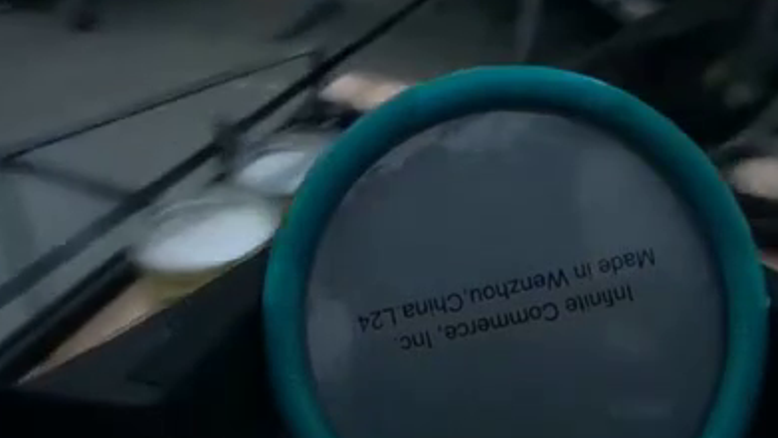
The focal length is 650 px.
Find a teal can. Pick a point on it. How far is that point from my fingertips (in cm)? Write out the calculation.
Where the fingertips would meet: pixel (511, 275), depth ≈ 11.0 cm
Teal can: pixel (512, 321), depth ≈ 8.3 cm
Forward = object depth - fingertip depth = 8.3 - 11.0 = -2.7 cm
Right of the fingertips ≈ -0.2 cm
Down from the fingertips ≈ 0.1 cm
Distance = √(forward² + right² + down²) = √((-2.7)² + (-0.2)² + 0.1²) = 2.7 cm
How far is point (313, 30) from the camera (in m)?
3.416
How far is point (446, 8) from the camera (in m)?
3.784
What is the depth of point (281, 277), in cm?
8.0
